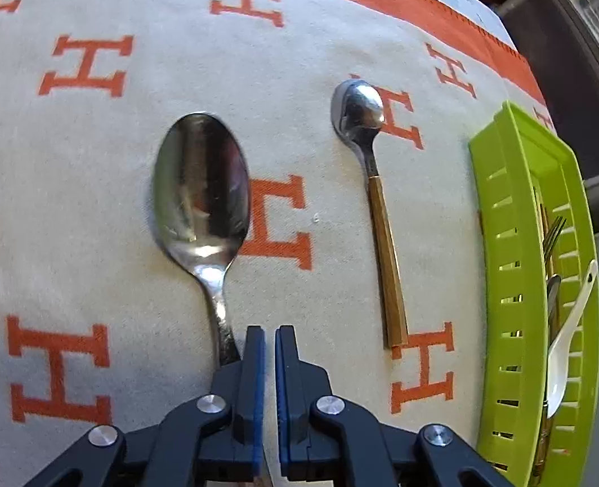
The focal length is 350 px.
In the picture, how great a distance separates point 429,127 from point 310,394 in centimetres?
19.2

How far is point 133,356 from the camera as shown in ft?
0.389

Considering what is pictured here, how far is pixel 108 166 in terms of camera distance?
130mm

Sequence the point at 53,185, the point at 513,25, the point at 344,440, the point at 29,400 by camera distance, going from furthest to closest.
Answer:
the point at 513,25, the point at 53,185, the point at 29,400, the point at 344,440

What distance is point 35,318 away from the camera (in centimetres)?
10.5

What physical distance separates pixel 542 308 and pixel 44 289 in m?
0.240

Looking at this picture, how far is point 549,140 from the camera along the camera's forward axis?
219mm

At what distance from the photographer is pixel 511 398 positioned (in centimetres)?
16.1

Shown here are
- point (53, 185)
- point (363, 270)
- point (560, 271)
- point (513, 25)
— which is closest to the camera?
point (53, 185)

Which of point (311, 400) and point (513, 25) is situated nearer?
point (311, 400)

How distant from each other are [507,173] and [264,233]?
0.523 ft

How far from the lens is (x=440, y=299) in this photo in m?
0.183

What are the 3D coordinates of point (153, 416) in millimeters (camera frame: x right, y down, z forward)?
(-56, 69, 116)

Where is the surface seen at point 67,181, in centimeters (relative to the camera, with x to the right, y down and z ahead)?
(-9.7, -2.7, 12.1)

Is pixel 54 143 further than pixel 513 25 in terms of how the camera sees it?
No

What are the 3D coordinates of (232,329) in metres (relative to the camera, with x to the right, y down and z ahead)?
(-0.027, 0.035, 0.136)

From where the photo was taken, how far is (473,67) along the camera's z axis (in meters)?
0.267

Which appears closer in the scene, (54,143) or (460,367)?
(54,143)

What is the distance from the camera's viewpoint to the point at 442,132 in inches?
8.53

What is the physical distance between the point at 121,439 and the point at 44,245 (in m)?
0.094

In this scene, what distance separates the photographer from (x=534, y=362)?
5.97 inches

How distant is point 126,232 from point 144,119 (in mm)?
55

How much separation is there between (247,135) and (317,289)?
0.079 metres
